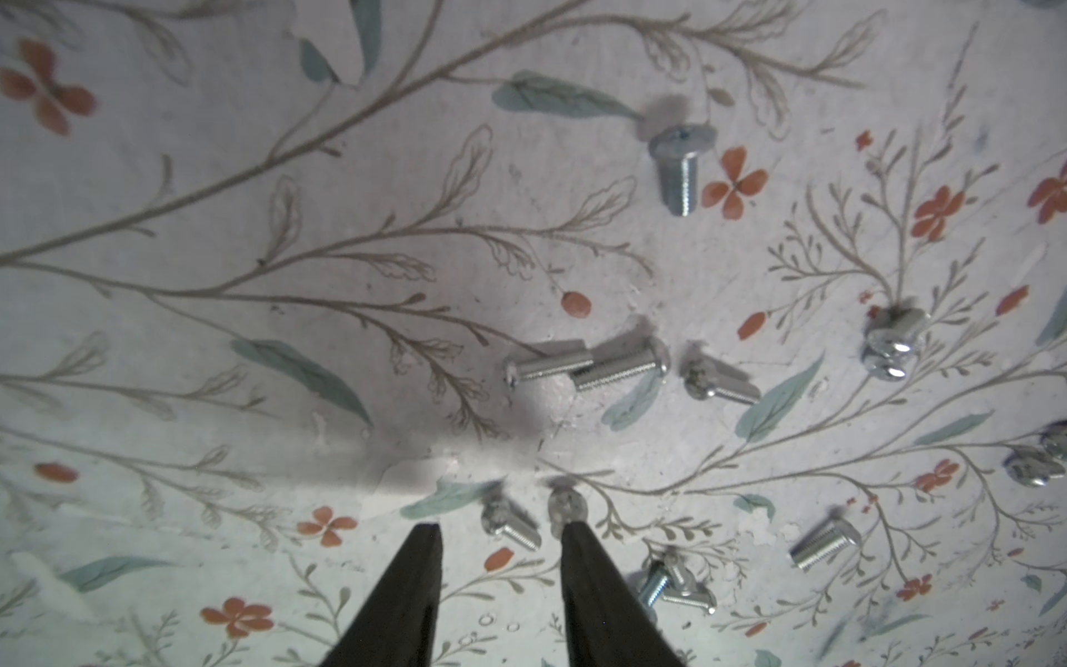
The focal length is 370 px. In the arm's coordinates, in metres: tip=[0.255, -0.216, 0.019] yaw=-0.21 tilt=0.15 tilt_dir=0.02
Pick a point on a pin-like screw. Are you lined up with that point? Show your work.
Pin-like screw: pixel (646, 359)
Where the gripper would land: (502, 490)
Offset right in the image ≈ 0.038 m
Offset up in the image ≈ 0.038 m
Image right, in the arm's axes = (cos(yaw), sin(yaw)) = (cos(-0.21), sin(-0.21)) = (0.978, -0.208)
Image up, in the arm's axes = (-sin(yaw), cos(yaw)) = (0.208, 0.978)
Move = offset right × image right + offset up × image up = 0.038 × (0.978, -0.208) + 0.038 × (0.208, 0.978) = (0.045, 0.029) m
New position = tip + move = (0.255, -0.216) + (0.045, 0.029) = (0.300, -0.187) m
Length of the move = √(0.045² + 0.029²) = 0.054 m
Lined up (within 0.02 m)? 0.054 ≥ 0.02, so no
